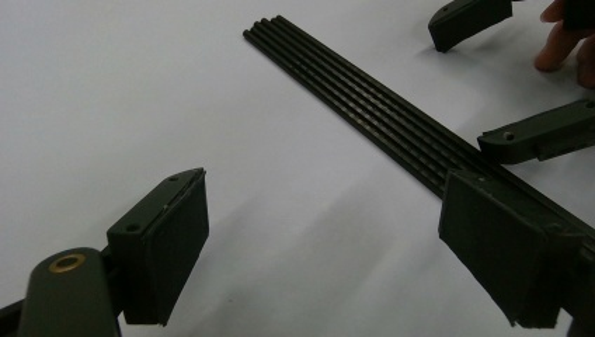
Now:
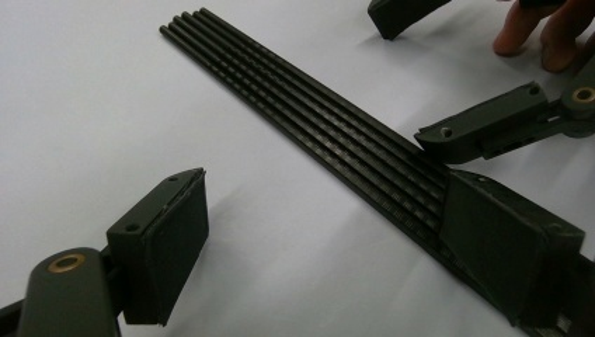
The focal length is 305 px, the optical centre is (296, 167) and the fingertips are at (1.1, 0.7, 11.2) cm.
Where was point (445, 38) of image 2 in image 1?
[491, 53]
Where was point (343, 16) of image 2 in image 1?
[401, 29]
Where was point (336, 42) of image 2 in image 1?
[396, 52]
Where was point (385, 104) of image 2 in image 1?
[442, 109]
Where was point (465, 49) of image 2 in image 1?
[508, 64]
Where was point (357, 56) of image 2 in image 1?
[414, 66]
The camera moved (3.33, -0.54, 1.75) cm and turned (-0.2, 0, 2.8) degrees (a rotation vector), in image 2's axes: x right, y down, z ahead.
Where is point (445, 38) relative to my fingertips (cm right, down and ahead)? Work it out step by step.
Match in image 1: (491, 53)
Lens distortion: small
Without the rotation = (491, 53) rotated by (0.2, 0, -2.8) degrees = (485, 42)
Disparity in x = 485 − 445 = 40 px
Pixels from centre = 485 − 296 = 189 px
Depth = (focal length × move right − pixels from centre × move ahead) / disparity = (305 × 3.33 − 189 × 1.75) / 40 = (1015.65 − 330.75) / 40 = 684.9 / 40 = 17.1 cm
Right of the camera ≈ 8.5 cm
Down from the camera ≈ -7.4 cm
Offset = (right, down, depth) − fingertips = (8.5, -7.4, 17.1) − (1.1, 0.7, 11.2) = (7.4, -8.1, 5.9) cm
Between the fingers? no
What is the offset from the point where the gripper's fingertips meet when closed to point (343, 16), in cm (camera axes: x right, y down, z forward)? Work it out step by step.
Match in image 1: (401, 29)
Lens distortion: small
Without the rotation = (401, 29) rotated by (0.2, 0, -2.8) degrees = (394, 23)
Disparity in x = 394 − 343 = 51 px
Pixels from centre = 394 − 296 = 98 px
Depth = (focal length × move right − pixels from centre × move ahead) / disparity = (305 × 3.33 − 98 × 1.75) / 51 = (1015.65 − 171.5) / 51 = 844.15 / 51 = 16.6 cm
Right of the camera = (x − centre x) × depth / focal length = (343 − 296) × 16.6 / 305 = 2.6 cm
Down from the camera = (y − centre y) × depth / focal length = (16 − 167) × 16.6 / 305 = -8.2 cm
Offset = (right, down, depth) − fingertips = (2.6, -8.2, 16.6) − (1.1, 0.7, 11.2) = (1.5, -8.9, 5.4) cm
Between the fingers? no
